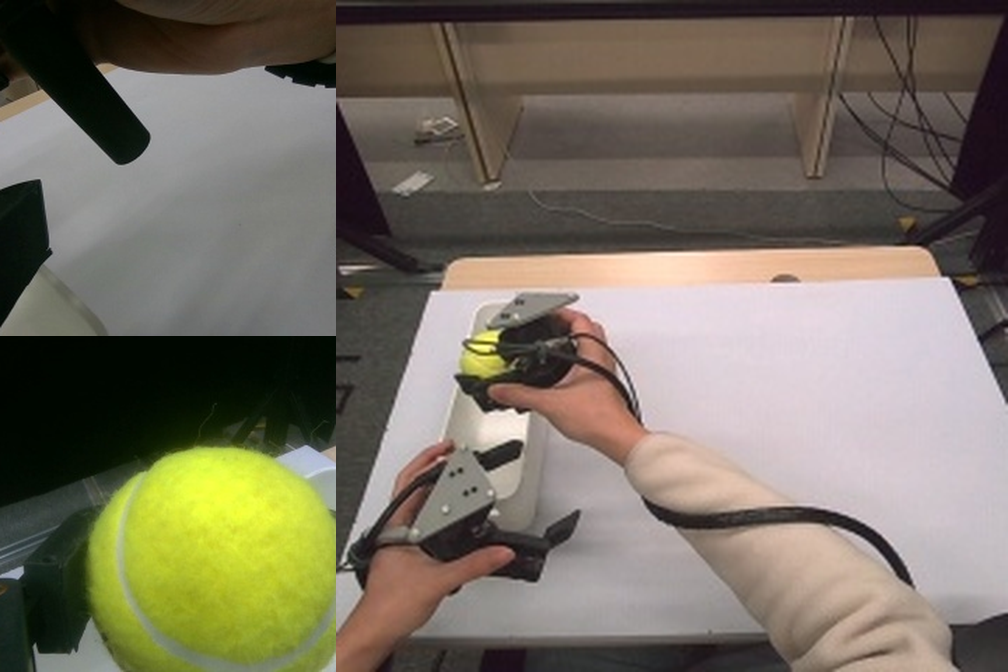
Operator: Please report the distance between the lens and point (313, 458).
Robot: Its depth is about 364 millimetres.
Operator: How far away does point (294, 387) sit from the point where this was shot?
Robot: Estimated at 1243 millimetres.
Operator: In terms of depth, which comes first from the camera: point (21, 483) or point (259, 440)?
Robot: I'd say point (21, 483).
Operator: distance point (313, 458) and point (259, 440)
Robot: Best guess: 1233 millimetres.
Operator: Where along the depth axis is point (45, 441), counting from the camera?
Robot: 995 millimetres.
